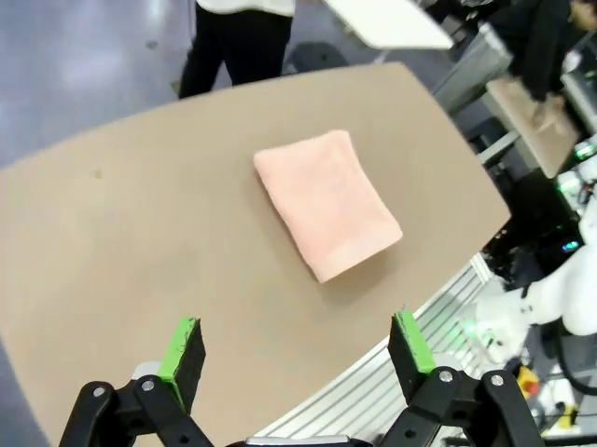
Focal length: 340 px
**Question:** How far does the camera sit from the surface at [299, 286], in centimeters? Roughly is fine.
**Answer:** Approx. 56 centimeters

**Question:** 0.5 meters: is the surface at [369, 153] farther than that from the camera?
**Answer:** Yes

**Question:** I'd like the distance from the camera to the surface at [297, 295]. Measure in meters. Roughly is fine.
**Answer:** Approx. 0.55 meters

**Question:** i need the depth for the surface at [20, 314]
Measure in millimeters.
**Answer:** Approx. 373 millimeters

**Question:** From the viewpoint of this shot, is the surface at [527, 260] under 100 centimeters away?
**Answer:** No

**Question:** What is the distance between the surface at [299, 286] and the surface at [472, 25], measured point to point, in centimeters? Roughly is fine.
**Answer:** Approx. 365 centimeters

